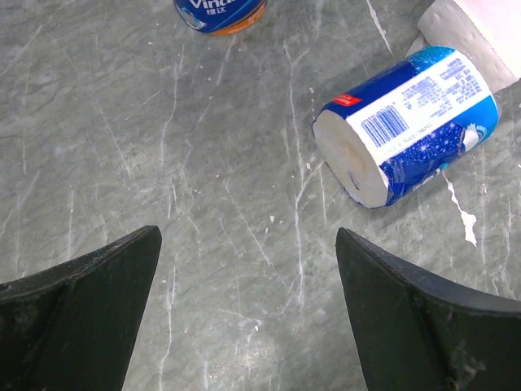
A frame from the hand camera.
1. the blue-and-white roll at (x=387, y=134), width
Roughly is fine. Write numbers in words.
ninety-three millimetres
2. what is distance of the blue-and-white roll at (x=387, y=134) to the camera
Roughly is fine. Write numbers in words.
two hundred thirty-six millimetres
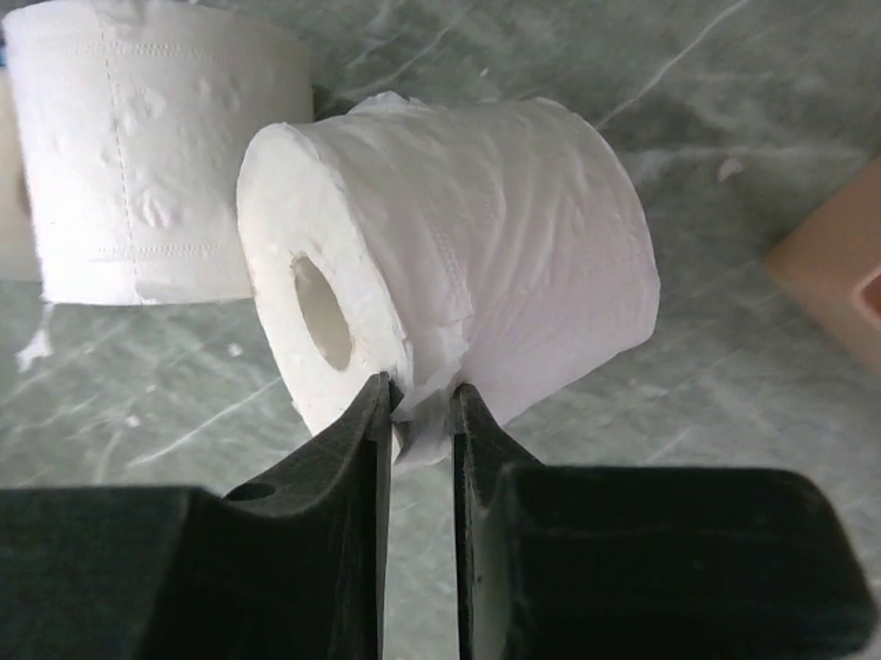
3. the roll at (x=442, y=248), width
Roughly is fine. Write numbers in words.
ninety-six millimetres
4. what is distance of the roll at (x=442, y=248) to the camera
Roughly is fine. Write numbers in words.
one hundred thirty-three millimetres
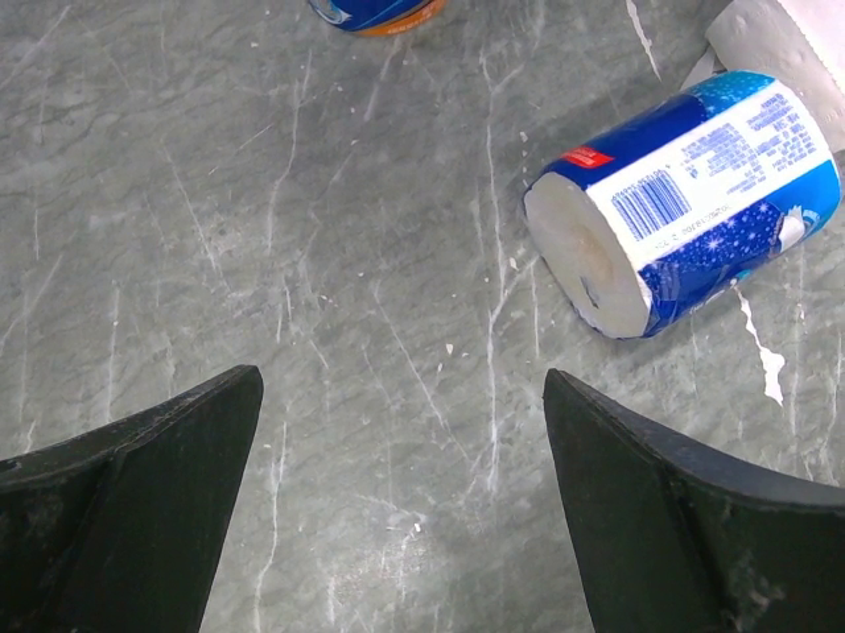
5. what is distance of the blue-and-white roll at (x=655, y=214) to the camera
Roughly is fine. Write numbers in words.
two hundred twenty-seven millimetres
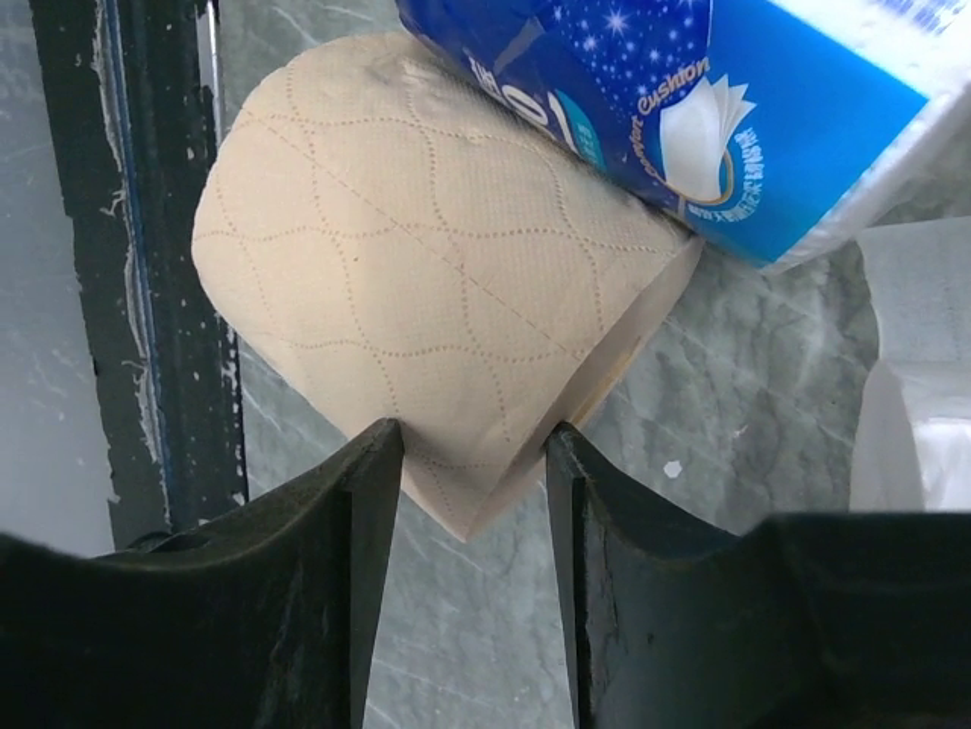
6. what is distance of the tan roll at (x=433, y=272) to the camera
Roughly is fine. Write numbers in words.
one hundred thirty-seven millimetres
